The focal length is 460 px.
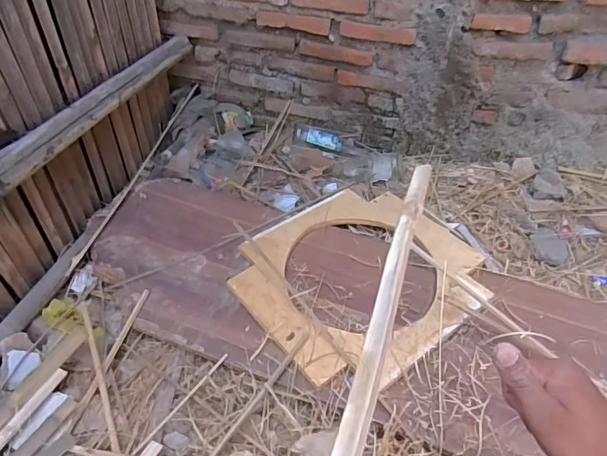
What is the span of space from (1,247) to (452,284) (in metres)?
0.900

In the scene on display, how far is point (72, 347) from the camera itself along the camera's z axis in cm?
86.9

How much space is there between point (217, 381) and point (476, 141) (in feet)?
3.193

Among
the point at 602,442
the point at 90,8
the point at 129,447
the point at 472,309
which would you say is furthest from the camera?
the point at 90,8

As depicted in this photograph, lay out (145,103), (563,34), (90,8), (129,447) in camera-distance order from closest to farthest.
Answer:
1. (129,447)
2. (90,8)
3. (563,34)
4. (145,103)

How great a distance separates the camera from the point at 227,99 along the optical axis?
4.837 feet

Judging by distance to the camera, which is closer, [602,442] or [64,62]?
[602,442]

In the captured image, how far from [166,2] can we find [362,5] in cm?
57.0

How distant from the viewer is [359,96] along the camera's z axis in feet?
4.404

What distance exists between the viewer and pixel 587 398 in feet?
1.099

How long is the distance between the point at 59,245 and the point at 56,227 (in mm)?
43

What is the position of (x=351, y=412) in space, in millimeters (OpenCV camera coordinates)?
(36, 139, 347)

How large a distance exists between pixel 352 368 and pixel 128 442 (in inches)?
15.83

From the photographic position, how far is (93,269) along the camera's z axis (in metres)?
1.052

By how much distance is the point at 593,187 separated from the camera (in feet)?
4.230

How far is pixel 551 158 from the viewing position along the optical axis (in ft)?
4.333

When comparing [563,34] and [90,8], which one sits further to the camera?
[563,34]

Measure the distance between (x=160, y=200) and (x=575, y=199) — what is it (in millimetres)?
1104

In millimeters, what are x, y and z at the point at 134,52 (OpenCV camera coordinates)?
(-435, -451, 1192)

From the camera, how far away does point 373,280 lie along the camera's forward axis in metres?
1.003

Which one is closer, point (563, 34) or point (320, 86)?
point (563, 34)

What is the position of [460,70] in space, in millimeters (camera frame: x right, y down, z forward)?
(412, -414, 1214)

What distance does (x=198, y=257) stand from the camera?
1.051 meters
